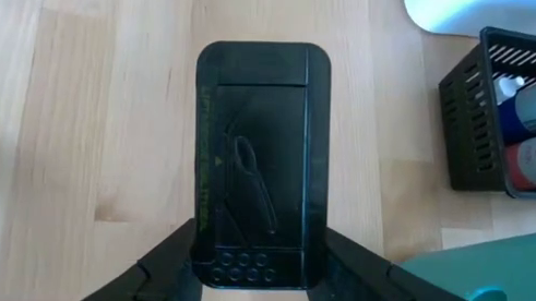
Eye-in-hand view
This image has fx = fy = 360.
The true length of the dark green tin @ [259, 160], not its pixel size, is 2 inches.
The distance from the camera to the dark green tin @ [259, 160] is 3 inches.
